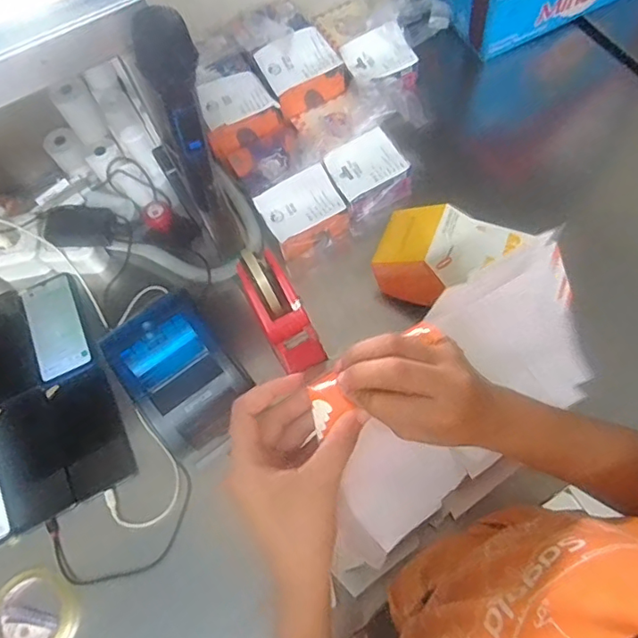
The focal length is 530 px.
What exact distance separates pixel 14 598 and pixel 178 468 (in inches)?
8.61

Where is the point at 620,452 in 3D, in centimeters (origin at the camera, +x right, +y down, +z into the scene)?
(22.6, 10.0, 38.9)

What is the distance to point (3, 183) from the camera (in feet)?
2.877

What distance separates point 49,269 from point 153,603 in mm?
486

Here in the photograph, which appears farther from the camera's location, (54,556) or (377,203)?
(377,203)

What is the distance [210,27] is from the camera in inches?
30.81

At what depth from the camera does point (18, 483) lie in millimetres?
676

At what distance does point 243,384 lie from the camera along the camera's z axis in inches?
25.30

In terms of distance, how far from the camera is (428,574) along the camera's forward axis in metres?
0.477

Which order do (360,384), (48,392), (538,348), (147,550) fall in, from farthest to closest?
(48,392)
(147,550)
(538,348)
(360,384)

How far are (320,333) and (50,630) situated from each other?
0.461 metres

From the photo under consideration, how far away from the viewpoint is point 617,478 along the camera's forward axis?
38.4 centimetres

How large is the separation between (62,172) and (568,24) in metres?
0.867

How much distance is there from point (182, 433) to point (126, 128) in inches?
16.57

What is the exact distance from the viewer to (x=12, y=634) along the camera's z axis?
0.598 m

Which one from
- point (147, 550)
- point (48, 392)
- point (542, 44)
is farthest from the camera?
point (542, 44)

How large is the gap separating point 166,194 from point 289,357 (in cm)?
31.4

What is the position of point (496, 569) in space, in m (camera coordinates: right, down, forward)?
(0.118, 0.166, 0.348)

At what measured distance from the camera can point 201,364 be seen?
64.0cm

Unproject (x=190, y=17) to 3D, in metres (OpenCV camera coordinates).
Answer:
(-0.188, -0.443, 0.770)

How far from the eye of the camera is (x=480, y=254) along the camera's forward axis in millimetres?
658

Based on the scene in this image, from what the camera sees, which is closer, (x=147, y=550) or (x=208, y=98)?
(x=147, y=550)

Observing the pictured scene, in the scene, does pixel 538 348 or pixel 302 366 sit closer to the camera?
pixel 538 348
